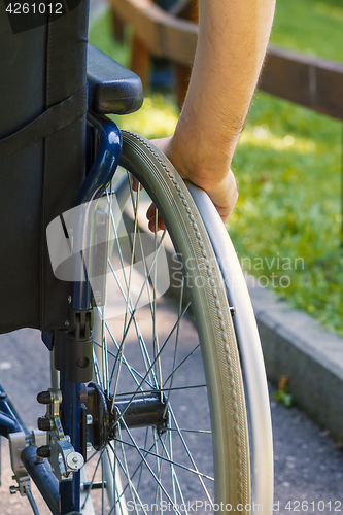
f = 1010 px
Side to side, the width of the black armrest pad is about 56mm.
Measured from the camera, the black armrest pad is 1074mm away.
